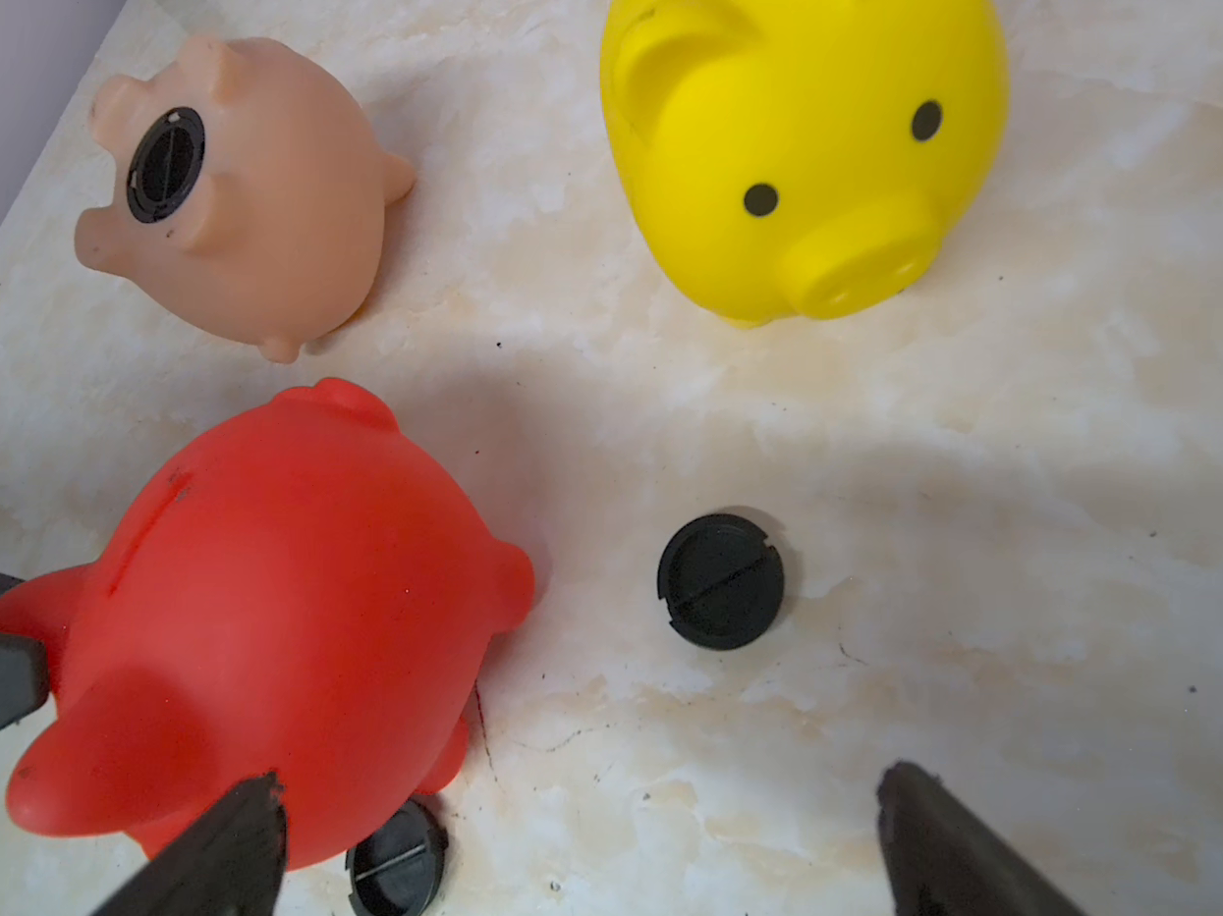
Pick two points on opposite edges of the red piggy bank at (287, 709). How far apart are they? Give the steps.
Actual size ≈ 9.2 cm
Edges: (127, 512), (380, 824)
Size in pixels = sqrt((380 - 127)^2 + (824 - 512)^2) = 402 px
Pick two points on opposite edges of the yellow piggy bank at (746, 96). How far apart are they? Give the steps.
Actual size ≈ 9.4 cm
Edges: (602, 96), (1006, 96)
Size in pixels = 1006 - 602 = 404 px
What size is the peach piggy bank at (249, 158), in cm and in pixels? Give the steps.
Actual size ≈ 10.8 cm
Edges: (173, 312), (301, 55)
Size in pixels = sqrt((301 - 173)^2 + (312 - 55)^2) = 287 px
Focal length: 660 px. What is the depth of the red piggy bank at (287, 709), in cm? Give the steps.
Depth = focal length * actual size / size in pixels = 660 * 9.2 / 402 = 15.1 cm
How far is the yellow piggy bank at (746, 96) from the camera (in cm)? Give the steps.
Depth = focal length * actual size / size in pixels = 660 * 9.4 / 404 = 15.4 cm
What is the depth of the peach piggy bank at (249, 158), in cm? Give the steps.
Depth = focal length * actual size / size in pixels = 660 * 10.8 / 287 = 24.8 cm
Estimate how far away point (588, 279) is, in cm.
26.8
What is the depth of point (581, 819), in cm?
19.7
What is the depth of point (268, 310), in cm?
26.5
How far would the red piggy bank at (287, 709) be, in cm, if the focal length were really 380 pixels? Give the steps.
Depth = focal length * actual size / size in pixels = 380 * 9.2 / 402 = 8.7 cm
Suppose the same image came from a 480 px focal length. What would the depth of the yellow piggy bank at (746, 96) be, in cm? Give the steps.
Depth = focal length * actual size / size in pixels = 480 * 9.4 / 404 = 11.2 cm
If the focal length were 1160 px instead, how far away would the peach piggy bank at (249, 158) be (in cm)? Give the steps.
Depth = focal length * actual size / size in pixels = 1160 * 10.8 / 287 = 43.7 cm
